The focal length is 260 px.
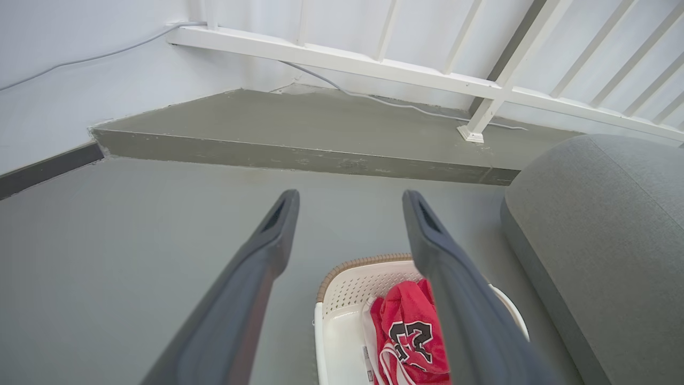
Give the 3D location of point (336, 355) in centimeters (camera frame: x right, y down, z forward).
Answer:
(-0.7, 27.9, 41.9)

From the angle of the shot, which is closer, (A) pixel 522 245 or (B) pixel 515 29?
(A) pixel 522 245

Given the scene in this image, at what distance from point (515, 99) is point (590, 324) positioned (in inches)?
23.57

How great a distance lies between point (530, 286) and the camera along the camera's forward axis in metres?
0.580

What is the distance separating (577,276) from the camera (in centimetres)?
44.2

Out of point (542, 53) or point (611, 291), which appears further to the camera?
point (542, 53)

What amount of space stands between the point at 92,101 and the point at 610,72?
54.08 inches

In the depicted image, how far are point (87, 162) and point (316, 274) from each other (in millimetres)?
551

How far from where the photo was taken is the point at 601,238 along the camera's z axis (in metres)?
0.412

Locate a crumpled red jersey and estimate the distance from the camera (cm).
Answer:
(411, 331), 38.6 cm

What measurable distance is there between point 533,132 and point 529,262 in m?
0.681

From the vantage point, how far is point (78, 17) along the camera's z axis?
399mm

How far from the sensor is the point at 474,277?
0.067 m

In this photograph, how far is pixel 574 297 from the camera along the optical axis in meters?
0.444

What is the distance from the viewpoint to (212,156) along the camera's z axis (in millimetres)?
613

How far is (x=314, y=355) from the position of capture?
0.414m

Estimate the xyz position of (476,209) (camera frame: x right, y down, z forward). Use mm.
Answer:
(379, 70, 725)
